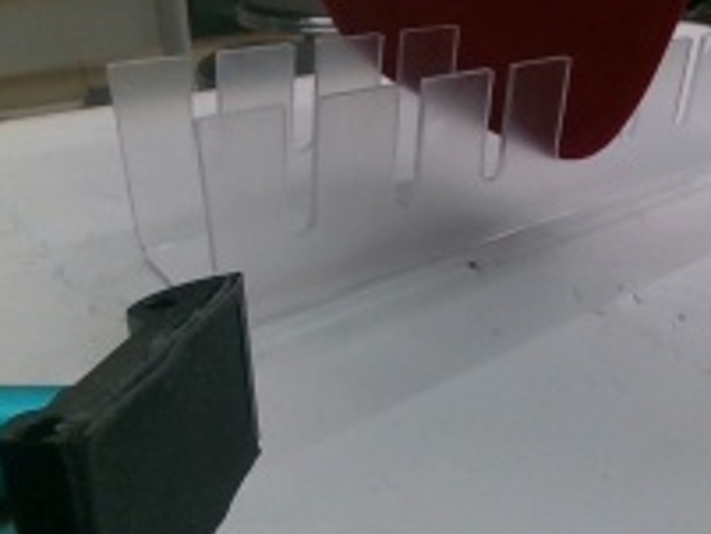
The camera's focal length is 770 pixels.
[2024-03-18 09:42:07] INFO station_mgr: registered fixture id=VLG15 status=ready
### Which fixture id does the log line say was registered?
VLG15

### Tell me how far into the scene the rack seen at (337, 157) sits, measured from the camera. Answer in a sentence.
It's about 23.7 centimetres away.

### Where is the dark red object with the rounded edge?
It is at the clear slotted plastic holder, behind its front row of upright tabs.

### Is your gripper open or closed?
Can't tell; only one finger is visible

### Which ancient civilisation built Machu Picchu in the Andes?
Machu Picchu was built by the Inca.

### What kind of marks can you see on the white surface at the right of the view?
Small dark specks

